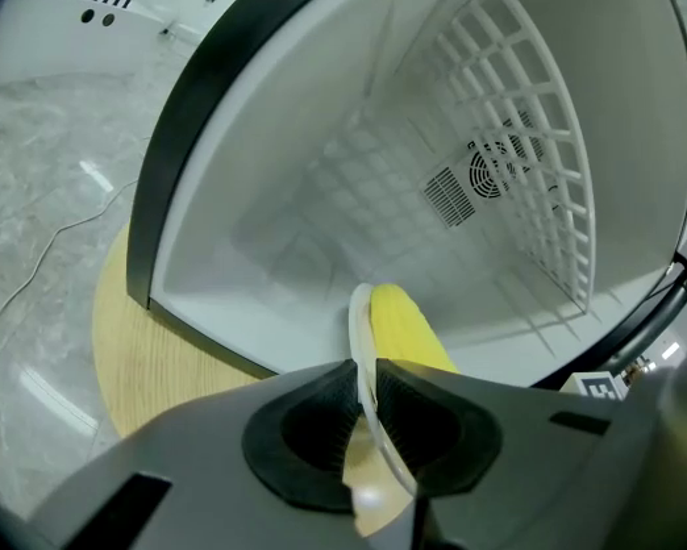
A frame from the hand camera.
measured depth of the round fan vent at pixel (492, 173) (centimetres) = 20
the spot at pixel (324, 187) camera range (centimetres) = 26
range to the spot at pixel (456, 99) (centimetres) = 15
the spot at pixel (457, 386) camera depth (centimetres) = 6
